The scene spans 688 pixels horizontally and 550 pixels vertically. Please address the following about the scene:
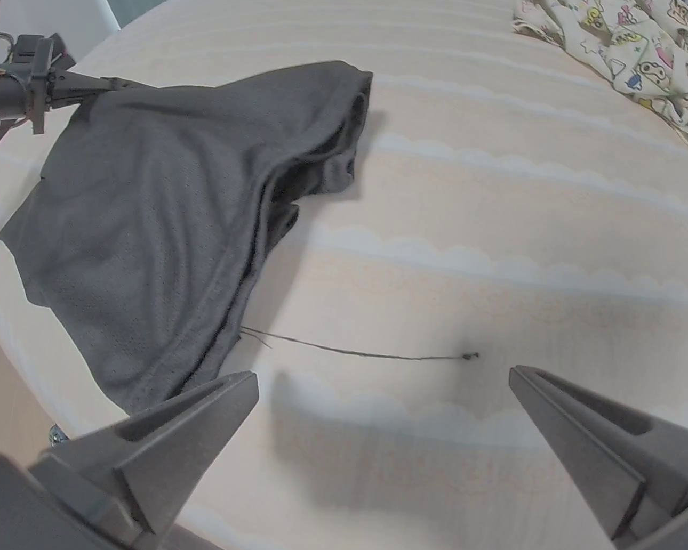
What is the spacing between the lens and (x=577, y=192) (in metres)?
0.133

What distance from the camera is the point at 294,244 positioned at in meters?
0.143

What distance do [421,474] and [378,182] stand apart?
146 millimetres

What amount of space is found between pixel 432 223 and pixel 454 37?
0.263 m

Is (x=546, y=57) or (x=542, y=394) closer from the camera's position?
(x=542, y=394)

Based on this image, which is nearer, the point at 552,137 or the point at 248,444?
the point at 248,444

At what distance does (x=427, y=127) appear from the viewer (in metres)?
0.167

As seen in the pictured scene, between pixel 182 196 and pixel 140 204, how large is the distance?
3.2 cm

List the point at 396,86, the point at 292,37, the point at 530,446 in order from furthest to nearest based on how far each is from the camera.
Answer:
the point at 292,37, the point at 396,86, the point at 530,446

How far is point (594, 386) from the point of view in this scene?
9.4cm

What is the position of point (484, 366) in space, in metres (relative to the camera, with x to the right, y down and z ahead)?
(0.059, 0.041, 0.107)

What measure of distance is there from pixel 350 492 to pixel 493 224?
14.3 centimetres

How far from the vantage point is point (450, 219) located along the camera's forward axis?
0.453 ft

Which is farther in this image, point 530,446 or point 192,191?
point 192,191

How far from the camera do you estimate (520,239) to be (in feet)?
0.420

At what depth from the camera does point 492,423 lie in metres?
0.098

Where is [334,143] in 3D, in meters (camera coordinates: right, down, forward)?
(-0.006, -0.071, 0.141)

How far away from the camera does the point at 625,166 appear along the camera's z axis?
0.438 feet

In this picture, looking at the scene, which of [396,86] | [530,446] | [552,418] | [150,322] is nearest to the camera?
[552,418]

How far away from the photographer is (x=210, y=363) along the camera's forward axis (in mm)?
117

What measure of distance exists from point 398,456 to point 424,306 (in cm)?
6.4

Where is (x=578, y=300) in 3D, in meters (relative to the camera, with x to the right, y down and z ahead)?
(0.117, 0.016, 0.111)

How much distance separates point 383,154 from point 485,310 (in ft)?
0.364
